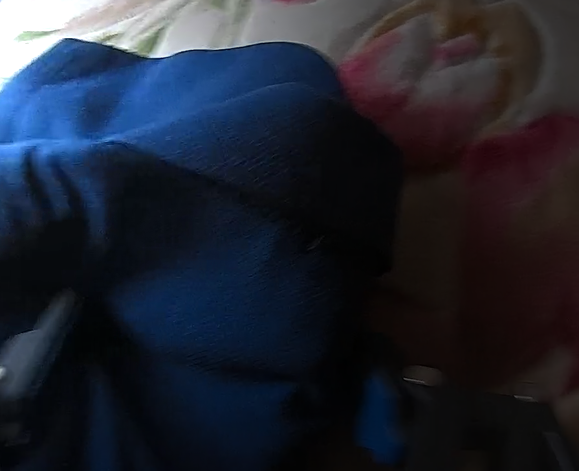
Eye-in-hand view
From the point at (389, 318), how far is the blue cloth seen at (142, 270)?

roughly 68 mm

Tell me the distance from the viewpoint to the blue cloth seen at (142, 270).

roughly 90 mm

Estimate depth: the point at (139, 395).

roughly 89 mm

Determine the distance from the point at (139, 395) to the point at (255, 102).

roughly 76 mm

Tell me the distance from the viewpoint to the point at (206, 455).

roughly 79 mm

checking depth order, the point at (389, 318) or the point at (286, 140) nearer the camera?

the point at (286, 140)

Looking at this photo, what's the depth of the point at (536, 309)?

roughly 100 mm

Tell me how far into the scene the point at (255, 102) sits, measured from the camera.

roughly 87 mm

